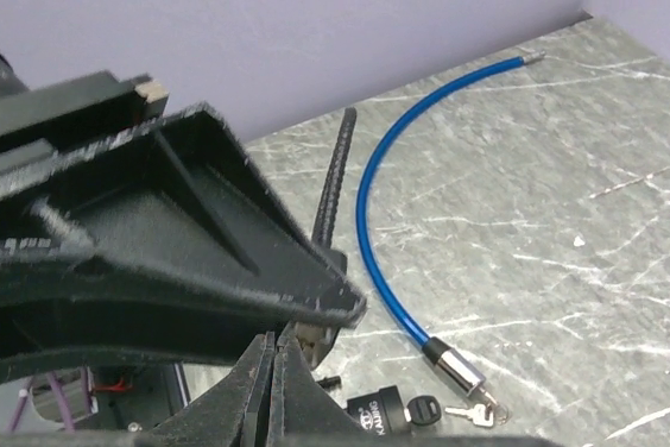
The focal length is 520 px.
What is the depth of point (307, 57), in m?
0.669
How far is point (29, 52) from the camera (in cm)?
54.6
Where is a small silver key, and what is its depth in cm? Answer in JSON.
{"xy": [480, 413], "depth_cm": 45.7}
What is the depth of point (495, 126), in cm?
64.7
